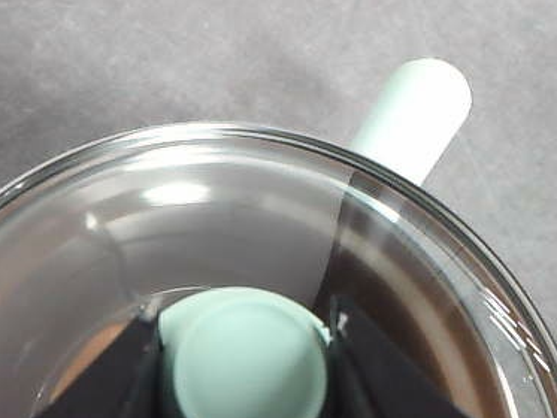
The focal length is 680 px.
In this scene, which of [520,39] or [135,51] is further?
[520,39]

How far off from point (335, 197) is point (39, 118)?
0.222 metres

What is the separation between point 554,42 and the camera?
426 mm

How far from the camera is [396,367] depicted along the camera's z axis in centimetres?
9.7

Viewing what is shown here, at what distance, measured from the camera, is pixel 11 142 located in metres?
0.340

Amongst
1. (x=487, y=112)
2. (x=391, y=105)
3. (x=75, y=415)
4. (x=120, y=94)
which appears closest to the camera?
(x=75, y=415)

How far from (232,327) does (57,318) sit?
0.071 m

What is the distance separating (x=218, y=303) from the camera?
11.6 centimetres

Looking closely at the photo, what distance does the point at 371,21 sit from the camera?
0.409 metres

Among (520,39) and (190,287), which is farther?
(520,39)

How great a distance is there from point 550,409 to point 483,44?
0.987 ft

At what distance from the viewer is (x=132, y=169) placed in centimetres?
17.2

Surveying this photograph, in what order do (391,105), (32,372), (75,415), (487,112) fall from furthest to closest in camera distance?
(487,112) → (391,105) → (32,372) → (75,415)

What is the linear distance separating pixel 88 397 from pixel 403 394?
41 mm

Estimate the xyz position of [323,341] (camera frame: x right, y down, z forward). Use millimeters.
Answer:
(8, 22, 117)

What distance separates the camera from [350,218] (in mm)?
180

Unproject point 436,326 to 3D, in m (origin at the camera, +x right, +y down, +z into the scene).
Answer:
(0.040, 0.029, 0.175)

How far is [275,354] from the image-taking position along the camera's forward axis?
114 mm

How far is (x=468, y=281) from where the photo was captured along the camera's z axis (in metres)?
0.173

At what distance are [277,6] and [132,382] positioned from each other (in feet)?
1.114

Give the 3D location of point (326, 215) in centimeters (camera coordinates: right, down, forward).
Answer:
(1.3, 0.2, 18.1)

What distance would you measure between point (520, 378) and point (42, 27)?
0.310 meters

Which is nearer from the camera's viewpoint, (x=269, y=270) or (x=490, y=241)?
(x=269, y=270)
